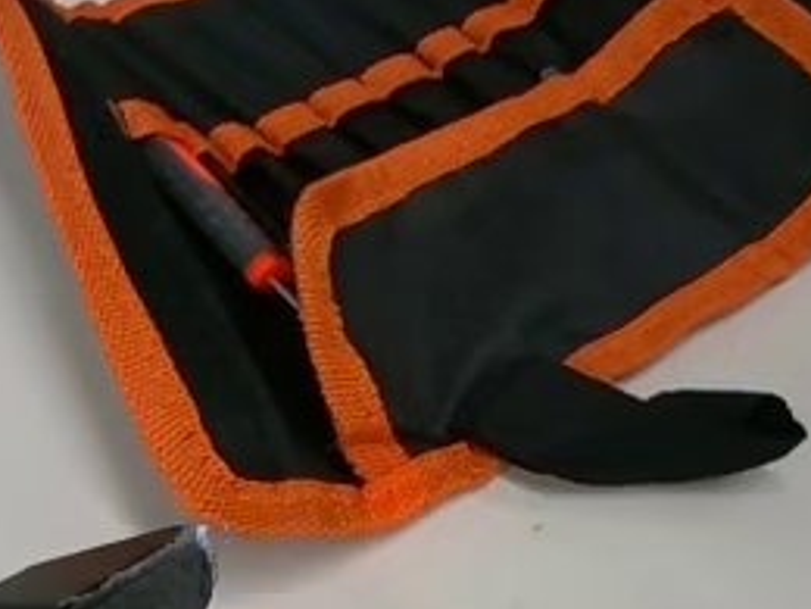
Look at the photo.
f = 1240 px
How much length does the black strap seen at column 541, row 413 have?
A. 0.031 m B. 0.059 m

B. 0.059 m

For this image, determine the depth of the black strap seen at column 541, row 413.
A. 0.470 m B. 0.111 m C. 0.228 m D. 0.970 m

C. 0.228 m

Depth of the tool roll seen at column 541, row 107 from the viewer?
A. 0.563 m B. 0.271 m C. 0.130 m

B. 0.271 m

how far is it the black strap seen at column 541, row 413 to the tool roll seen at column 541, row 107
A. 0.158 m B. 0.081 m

B. 0.081 m

